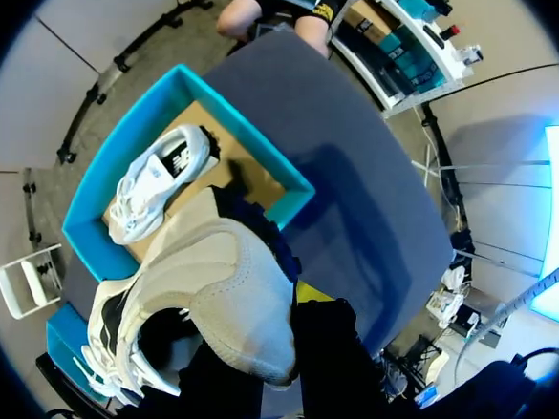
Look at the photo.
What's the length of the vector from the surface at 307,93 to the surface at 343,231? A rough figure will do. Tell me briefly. roughly 33 centimetres
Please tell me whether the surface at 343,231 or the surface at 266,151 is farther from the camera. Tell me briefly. The surface at 343,231 is more distant.
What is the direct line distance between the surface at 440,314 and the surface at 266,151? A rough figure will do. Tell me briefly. I get 235 centimetres.
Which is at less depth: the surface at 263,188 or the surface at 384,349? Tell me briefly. Looks like the surface at 263,188.
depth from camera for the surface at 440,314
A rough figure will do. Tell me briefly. That's 138 centimetres.
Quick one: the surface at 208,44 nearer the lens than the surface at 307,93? no
